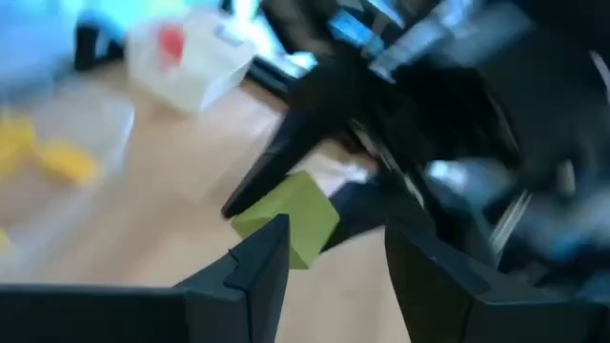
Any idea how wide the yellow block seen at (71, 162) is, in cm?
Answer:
Approximately 3.4 cm
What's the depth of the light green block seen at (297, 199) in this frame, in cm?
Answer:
Approximately 13.7 cm
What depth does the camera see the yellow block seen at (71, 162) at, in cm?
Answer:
Approximately 33.1 cm
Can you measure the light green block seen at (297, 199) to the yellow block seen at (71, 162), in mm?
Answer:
Approximately 319 mm
